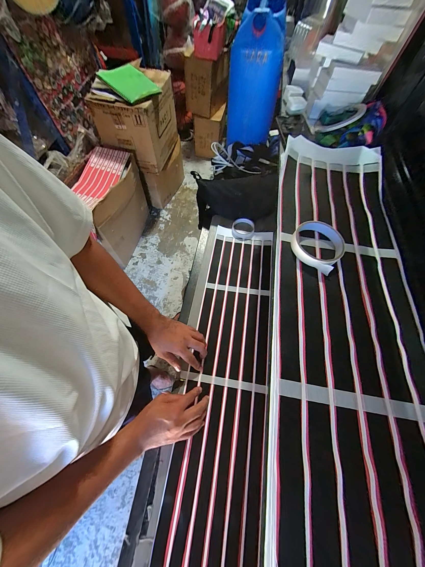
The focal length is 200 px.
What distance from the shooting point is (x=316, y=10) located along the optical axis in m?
0.506

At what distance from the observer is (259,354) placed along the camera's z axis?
1.845ft

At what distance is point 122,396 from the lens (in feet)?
1.378

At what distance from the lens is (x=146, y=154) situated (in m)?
1.406

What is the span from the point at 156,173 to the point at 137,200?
256mm

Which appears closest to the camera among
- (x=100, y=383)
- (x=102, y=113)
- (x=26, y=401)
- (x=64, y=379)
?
(x=26, y=401)

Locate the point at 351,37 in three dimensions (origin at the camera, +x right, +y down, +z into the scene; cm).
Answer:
(31.1, -55.0, 44.4)

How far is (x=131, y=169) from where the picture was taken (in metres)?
1.414

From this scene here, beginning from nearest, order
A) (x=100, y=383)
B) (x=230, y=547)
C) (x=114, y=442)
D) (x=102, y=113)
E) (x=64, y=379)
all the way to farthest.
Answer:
(x=64, y=379) → (x=100, y=383) → (x=114, y=442) → (x=230, y=547) → (x=102, y=113)

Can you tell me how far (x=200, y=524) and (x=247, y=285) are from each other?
1.874 ft

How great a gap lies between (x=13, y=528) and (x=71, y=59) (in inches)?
84.14

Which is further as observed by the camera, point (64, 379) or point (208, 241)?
point (208, 241)

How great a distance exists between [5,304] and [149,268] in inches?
57.35

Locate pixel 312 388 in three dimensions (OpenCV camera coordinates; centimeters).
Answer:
(12.5, 13.2, 24.9)

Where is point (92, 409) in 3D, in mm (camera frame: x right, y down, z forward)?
(-167, 176, 277)

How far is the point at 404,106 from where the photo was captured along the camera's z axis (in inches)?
16.03

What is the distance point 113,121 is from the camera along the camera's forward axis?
129.1 centimetres

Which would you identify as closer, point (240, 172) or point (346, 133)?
point (346, 133)

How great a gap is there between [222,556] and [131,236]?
168.8cm

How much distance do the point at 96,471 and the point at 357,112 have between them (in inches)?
34.98

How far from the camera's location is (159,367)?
4.067ft

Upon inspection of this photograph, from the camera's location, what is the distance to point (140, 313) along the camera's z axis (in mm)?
454
